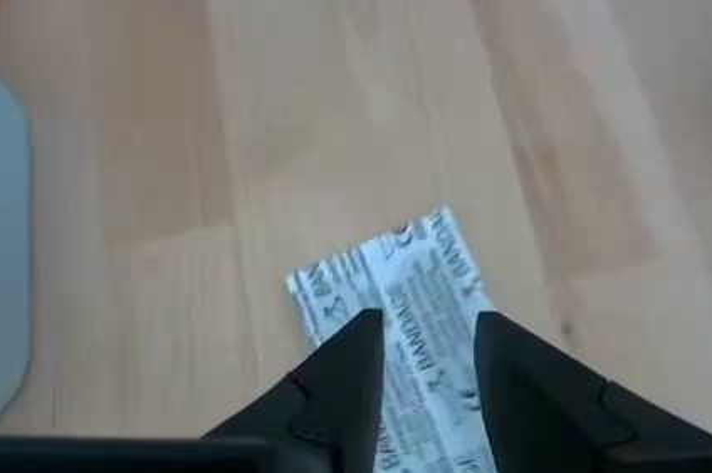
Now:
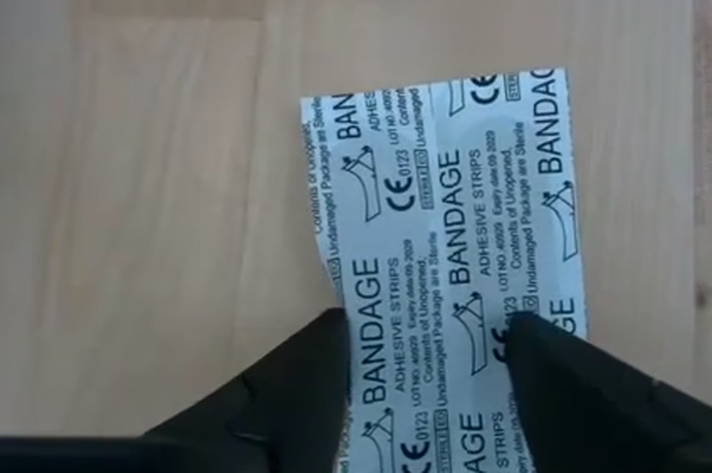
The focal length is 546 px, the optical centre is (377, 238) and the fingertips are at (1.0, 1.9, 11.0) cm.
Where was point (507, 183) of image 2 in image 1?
[437, 291]
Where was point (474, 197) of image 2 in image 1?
[419, 307]
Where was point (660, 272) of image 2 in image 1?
[536, 320]
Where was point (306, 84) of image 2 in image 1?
[275, 263]
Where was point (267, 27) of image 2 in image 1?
[238, 228]
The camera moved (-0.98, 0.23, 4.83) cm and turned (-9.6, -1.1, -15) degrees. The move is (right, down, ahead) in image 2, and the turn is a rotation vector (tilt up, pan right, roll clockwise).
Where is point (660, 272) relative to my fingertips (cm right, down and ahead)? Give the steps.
Same point in image 1: (536, 320)
Lens distortion: small
Corrected for the turn = (536, 320) rotated by (9.6, 1.1, 15) degrees = (530, 268)
Disparity in x = 530 − 660 = -130 px
Pixels from centre = 530 − 377 = 153 px
Depth = (focal length × move right − pixels from centre × move ahead) / disparity = (546 × (-0.98) − 153 × 4.83) / (-130) = (-535.08 − 738.99) / (-130) = -1274.07 / (-130) = 9.8 cm
Right of the camera = (x − centre x) × depth / focal length = (660 − 377) × 9.8 / 546 = 5.1 cm
Down from the camera = (y − centre y) × depth / focal length = (272 − 238) × 9.8 / 546 = 0.6 cm
Offset = (right, down, depth) − fingertips = (5.1, 0.6, 9.8) − (1.0, 1.9, 11.0) = (4.1, -1.3, -1.2) cm
If I closed now, would that point be between the fingertips? maybe
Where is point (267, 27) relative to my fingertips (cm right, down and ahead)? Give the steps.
Same point in image 1: (238, 228)
Lens distortion: small
Corrected for the turn = (238, 228) rotated by (9.6, 1.1, 15) degrees = (266, 101)
Disparity in y = 101 − 27 = 74 px
Pixels from centre = 101 − 238 = -137 px
Depth = (focal length × move down − pixels from centre × move ahead) / disparity = (546 × 0.23 − (-137) × 4.83) / 74 = (125.58 − (-661.71)) / 74 = 787.29 / 74 = 10.6 cm
Right of the camera = (x − centre x) × depth / focal length = (267 − 377) × 10.6 / 546 = -2.1 cm
Down from the camera = (y − centre y) × depth / focal length = (27 − 238) × 10.6 / 546 = -4.1 cm
Offset = (right, down, depth) − fingertips = (-2.1, -4.1, 10.6) − (1.0, 1.9, 11.0) = (-3.1, -6.0, -0.4) cm
If I closed now, would that point be between the fingertips? no
